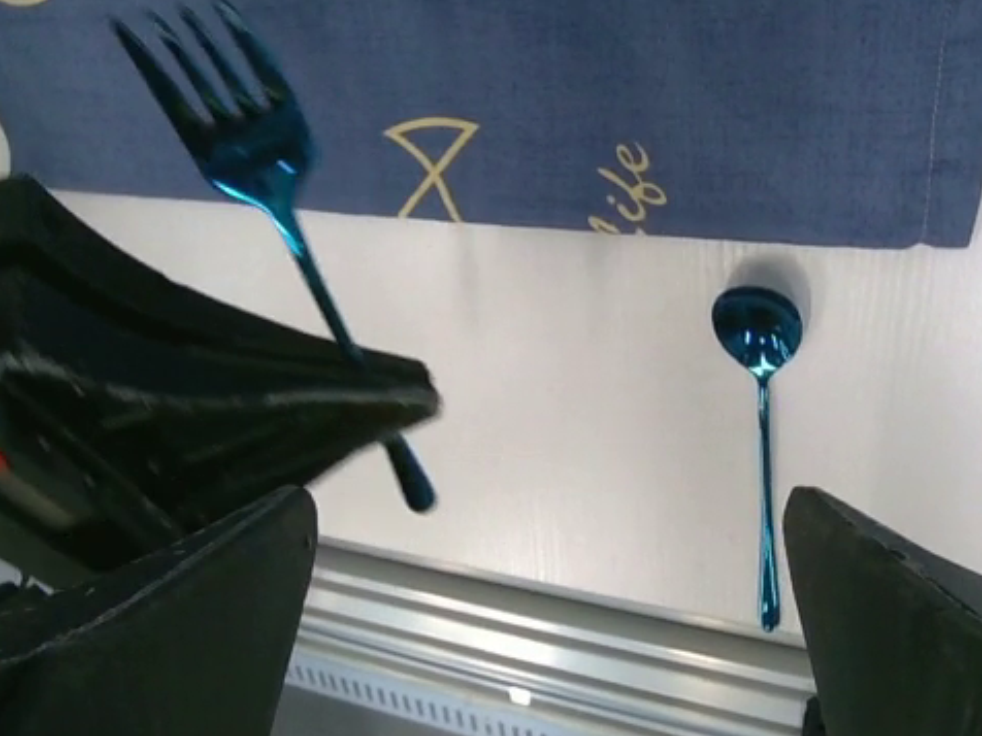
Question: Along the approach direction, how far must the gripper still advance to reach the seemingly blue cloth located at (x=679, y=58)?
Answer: about 23.2 centimeters

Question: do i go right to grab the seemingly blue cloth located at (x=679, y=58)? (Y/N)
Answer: Y

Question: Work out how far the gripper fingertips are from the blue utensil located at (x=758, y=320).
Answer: about 22.1 centimeters

